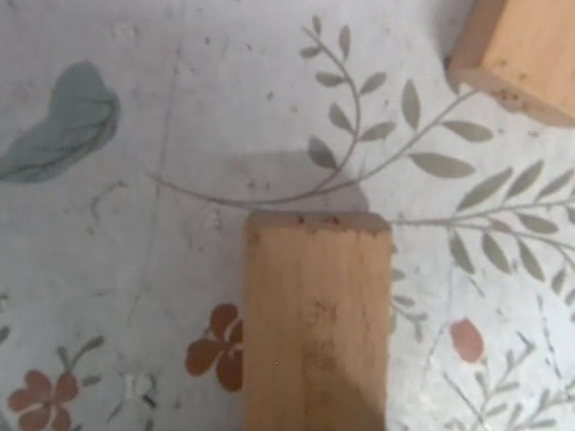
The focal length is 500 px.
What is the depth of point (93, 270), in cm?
9.2
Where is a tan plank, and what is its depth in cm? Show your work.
Position in the image: (319, 259)
Endpoints: (245, 419), (384, 421)
Size in the image = sqrt((384 - 245)^2 + (421 - 419)^2) = 139 px
True size ≈ 2.4 cm
Distance from the camera = focal length * true size / size in the image = 500 * 2.4 / 139 = 8.6 cm
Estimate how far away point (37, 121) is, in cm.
8.8
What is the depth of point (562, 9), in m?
0.084
